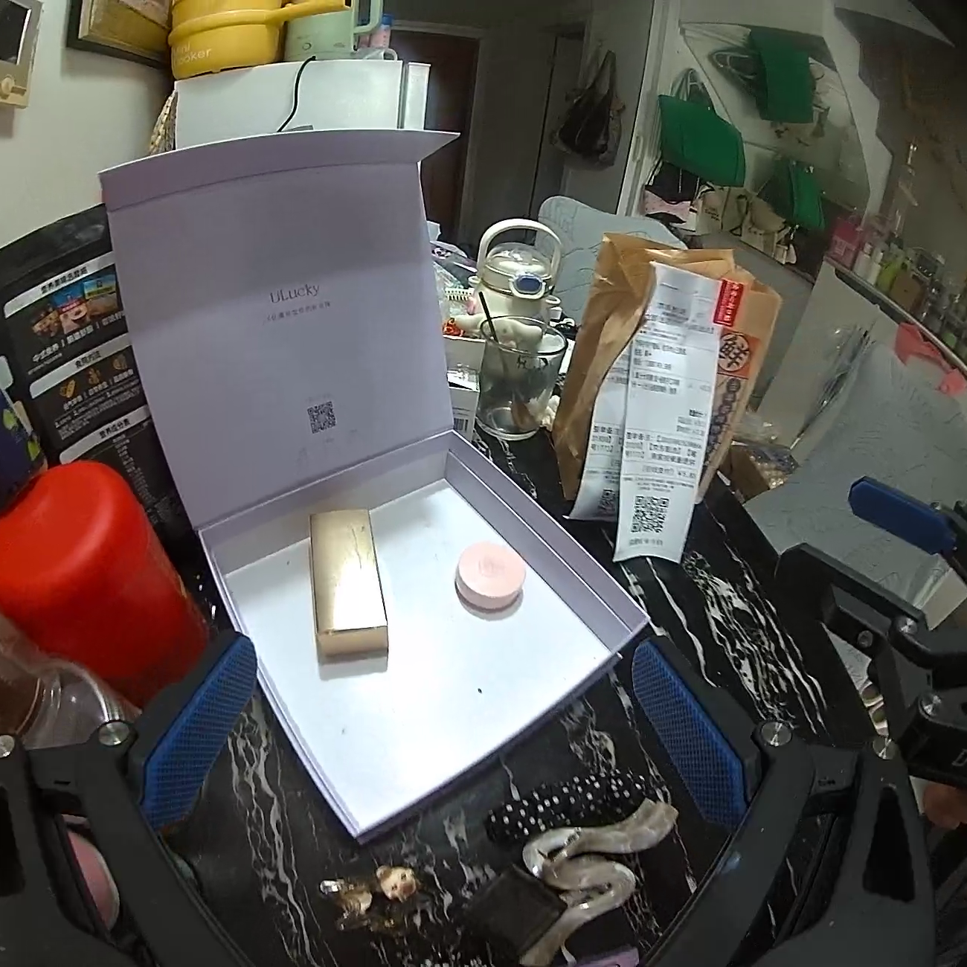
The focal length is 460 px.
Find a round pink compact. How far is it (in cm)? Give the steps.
Position in the image: (489, 579)
Edges: (485, 614), (495, 542)
Apparent span = √((495 − 485)² + (614 − 542)²) = 73 px
Physical span ≈ 5.3 cm
Depth = focal length × physical span ÷ apparent span = 460 × 5.3 ÷ 73 = 33.4 cm
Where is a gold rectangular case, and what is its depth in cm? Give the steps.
Position in the image: (347, 581)
Edges: (313, 589), (379, 580)
Apparent span = √((379 − 313)² + (589 − 580)²) = 67 px
Physical span ≈ 4.3 cm
Depth = focal length × physical span ÷ apparent span = 460 × 4.3 ÷ 67 = 29.5 cm
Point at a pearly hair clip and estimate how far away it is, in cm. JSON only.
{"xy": [606, 840], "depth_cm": 18.7}
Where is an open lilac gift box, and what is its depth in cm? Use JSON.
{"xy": [599, 588], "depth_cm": 29.8}
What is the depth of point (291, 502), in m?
0.320
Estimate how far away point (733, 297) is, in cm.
27.3
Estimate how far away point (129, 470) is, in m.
0.249
